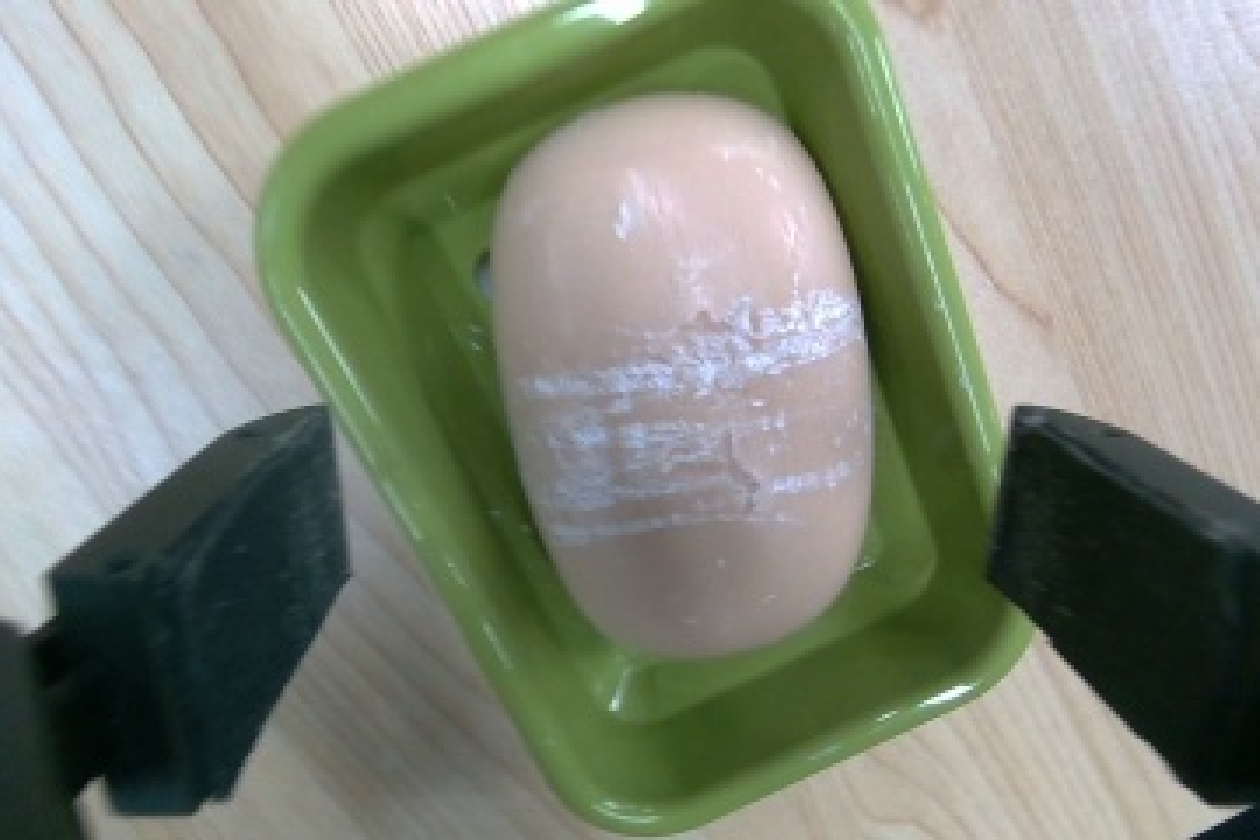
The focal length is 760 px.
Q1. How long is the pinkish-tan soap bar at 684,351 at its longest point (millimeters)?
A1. About 89 mm.

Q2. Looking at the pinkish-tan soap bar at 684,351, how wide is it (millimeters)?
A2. About 54 mm.

